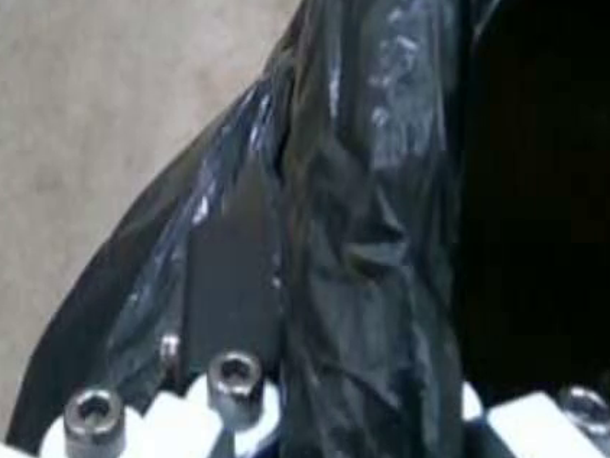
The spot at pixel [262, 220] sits 115 mm from the camera.
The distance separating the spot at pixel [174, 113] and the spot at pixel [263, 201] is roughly 527 mm.
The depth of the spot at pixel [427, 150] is 96 mm.
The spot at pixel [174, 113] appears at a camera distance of 628 mm.
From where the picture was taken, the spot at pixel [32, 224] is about 539 mm away.
